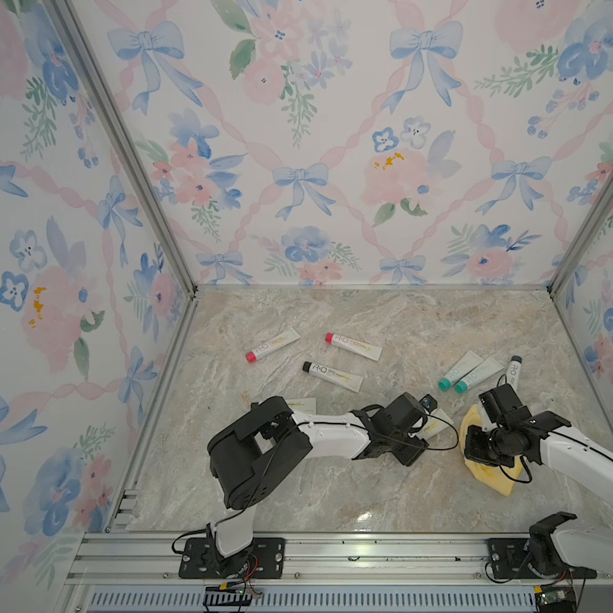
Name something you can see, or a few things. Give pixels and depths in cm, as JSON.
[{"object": "black cap toothpaste tube", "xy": [349, 381], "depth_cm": 102.0}]
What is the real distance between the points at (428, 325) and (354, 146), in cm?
53.3
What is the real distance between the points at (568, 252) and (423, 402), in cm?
72.1
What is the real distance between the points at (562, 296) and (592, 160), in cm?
44.2
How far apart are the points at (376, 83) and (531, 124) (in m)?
0.371
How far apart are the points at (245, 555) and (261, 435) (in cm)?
27.6
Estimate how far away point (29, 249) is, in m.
0.628
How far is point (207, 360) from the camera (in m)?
1.064
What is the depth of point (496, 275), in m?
1.238
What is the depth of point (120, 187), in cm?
91.5
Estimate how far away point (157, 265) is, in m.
1.089
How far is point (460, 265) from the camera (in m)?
1.209
